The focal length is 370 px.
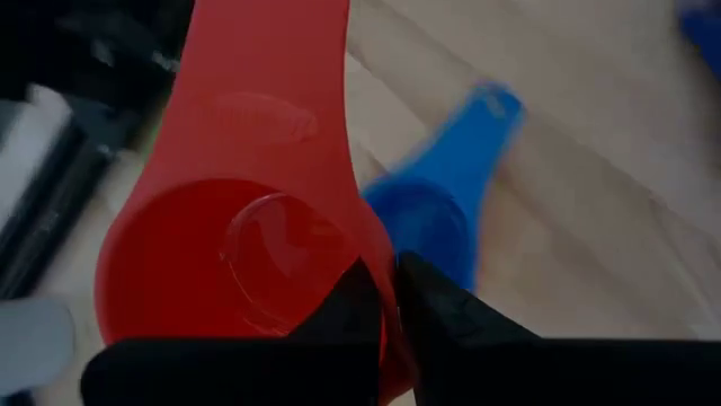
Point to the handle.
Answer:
(270, 68)

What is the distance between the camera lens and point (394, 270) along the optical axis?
0.098 m

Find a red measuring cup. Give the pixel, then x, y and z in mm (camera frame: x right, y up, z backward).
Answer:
(249, 226), at (-42, -7, -134)

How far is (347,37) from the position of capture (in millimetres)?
285

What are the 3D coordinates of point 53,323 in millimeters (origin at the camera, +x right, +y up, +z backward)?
(-333, -125, -388)

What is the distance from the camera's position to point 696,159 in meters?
0.196

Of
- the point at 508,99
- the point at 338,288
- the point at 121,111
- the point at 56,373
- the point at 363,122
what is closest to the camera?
the point at 338,288

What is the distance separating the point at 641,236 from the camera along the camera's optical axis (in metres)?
0.203

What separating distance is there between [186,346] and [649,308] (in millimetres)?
245

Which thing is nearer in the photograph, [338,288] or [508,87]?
[338,288]

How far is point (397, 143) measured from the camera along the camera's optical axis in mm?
263

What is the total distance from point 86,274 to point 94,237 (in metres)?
0.042

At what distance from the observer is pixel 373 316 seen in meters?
0.066

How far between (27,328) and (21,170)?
195 millimetres

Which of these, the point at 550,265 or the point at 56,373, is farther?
the point at 56,373

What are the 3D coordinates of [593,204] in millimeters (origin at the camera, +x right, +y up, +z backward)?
(135, 1, -213)

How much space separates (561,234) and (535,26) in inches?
5.22

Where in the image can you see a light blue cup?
(434, 214)

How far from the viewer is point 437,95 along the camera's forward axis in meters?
0.254

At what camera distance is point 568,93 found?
8.73 inches
